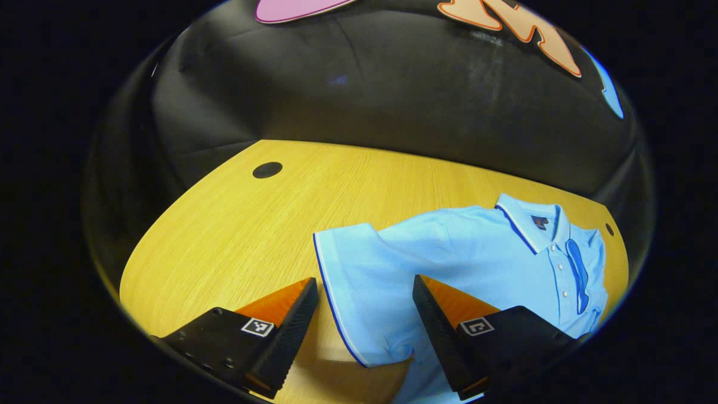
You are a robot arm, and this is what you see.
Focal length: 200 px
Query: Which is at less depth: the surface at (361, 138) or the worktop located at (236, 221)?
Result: The worktop located at (236, 221)
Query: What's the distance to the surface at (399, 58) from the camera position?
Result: 20.9 centimeters
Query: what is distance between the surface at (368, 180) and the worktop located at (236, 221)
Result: 17.8 centimeters
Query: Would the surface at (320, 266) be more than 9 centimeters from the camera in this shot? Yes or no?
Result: Yes
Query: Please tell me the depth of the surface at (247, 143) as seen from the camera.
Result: 38.7 centimeters
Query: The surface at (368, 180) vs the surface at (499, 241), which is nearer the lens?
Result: The surface at (499, 241)
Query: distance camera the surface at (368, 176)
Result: 26.3 centimeters
